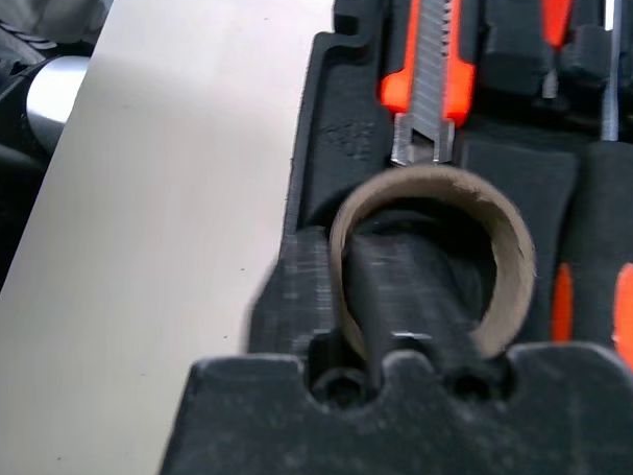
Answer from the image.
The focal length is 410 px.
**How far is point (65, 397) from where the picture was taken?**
4.6in

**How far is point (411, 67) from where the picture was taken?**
4.6in

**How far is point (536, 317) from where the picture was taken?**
4.0in

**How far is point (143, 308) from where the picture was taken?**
4.9in

